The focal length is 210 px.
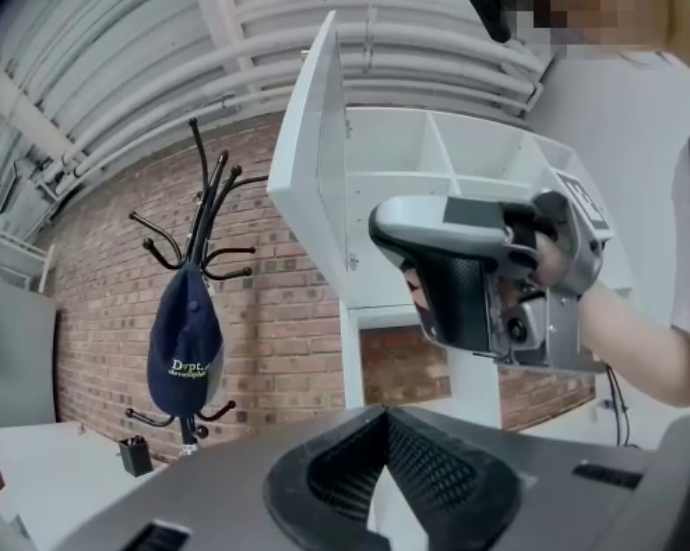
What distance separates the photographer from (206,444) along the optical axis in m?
0.579

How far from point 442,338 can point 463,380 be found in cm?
43.2

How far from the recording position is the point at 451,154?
0.724 meters

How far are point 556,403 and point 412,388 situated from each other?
2.096 ft

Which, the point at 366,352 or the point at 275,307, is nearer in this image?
the point at 366,352

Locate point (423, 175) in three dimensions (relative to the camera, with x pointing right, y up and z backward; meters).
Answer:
(0.185, 0.253, -0.477)

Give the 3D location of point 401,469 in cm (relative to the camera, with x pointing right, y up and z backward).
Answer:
(2.2, -8.7, -6.9)

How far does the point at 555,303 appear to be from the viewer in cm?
8.8

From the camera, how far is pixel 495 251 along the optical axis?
10.3cm

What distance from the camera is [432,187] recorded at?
51.1cm

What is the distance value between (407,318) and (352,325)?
149 millimetres

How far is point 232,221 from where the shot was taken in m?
0.889

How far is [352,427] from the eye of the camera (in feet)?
0.233

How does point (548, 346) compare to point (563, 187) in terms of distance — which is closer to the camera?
point (548, 346)

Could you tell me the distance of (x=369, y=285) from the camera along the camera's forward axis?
1.288 feet

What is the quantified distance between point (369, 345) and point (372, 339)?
0.067ft

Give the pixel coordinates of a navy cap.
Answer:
[185,342]

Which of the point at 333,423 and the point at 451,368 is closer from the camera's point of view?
the point at 333,423
